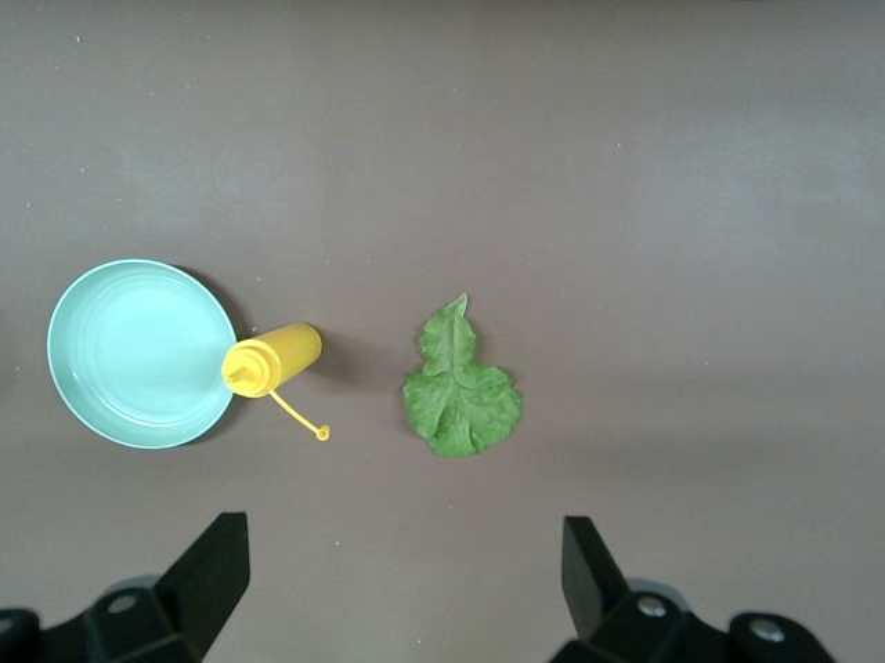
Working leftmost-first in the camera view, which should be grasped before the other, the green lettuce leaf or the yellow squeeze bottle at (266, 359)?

the yellow squeeze bottle

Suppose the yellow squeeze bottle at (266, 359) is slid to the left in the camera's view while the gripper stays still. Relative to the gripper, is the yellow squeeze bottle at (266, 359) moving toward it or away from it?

away from it

